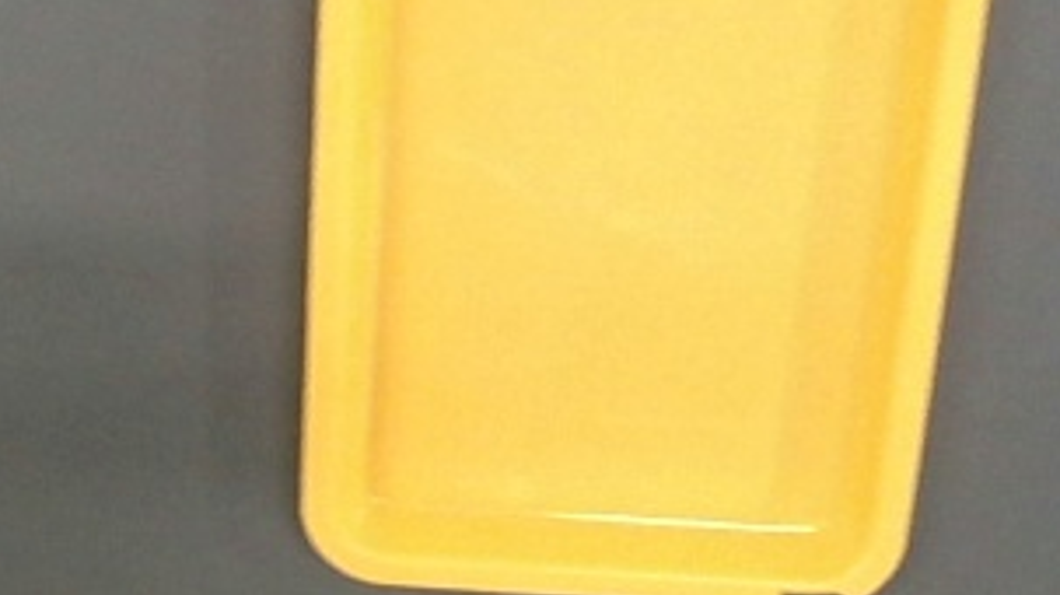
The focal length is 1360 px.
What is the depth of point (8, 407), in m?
0.620
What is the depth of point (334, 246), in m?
0.571
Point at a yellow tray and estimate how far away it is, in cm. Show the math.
Position in the image: (648, 75)
Endpoints: (315, 191), (950, 235)
Size in the image = sqrt((950 - 315)^2 + (235 - 191)^2) = 637 px
Physical size ≈ 26.5 cm
Distance = focal length * physical size / size in the image = 1360 * 26.5 / 637 = 56.6 cm
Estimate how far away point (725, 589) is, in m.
0.601
